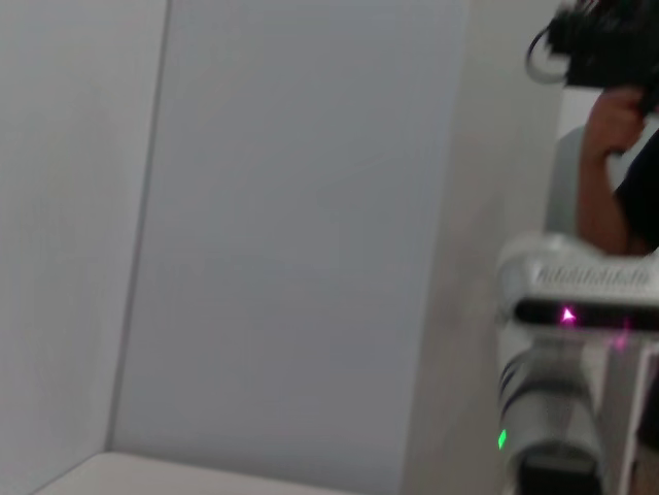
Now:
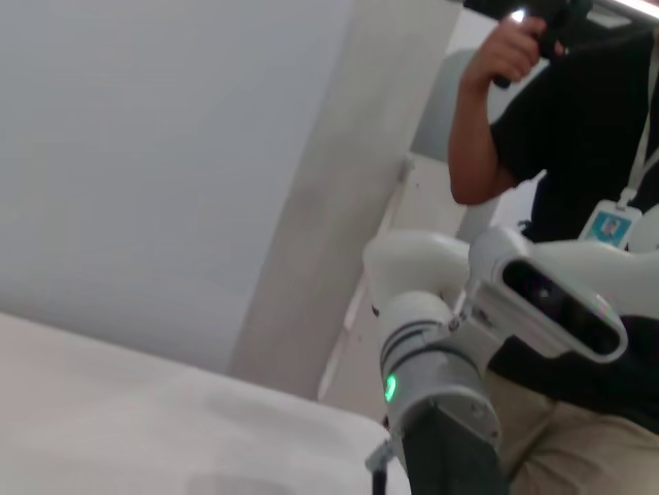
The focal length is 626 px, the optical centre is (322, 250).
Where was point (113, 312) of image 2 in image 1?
[283, 449]
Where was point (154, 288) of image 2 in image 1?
[315, 420]
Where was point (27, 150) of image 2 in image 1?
[196, 317]
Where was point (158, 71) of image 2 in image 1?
[290, 232]
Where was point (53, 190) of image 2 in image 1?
[220, 347]
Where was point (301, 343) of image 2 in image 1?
[466, 460]
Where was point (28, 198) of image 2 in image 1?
[201, 358]
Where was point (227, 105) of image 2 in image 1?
[351, 247]
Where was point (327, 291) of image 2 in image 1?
[482, 401]
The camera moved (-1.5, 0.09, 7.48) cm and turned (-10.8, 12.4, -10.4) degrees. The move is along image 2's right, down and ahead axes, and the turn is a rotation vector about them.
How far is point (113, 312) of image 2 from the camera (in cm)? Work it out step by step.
Same point in image 1: (283, 449)
Lens distortion: small
Without the rotation = (283, 449) rotated by (10.8, -12.4, 10.4) degrees = (122, 308)
Parallax in x = 122 - 113 = 9 px, too small to triangulate
Depth by eye ≈ 74.8 cm
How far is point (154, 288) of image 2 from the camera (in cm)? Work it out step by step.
Same point in image 1: (315, 420)
Lens distortion: small
Without the rotation = (315, 420) rotated by (10.8, -12.4, 10.4) degrees = (160, 285)
Parallax in x = 160 - 154 = 6 px, too small to triangulate
Depth by eye ≈ 75.0 cm
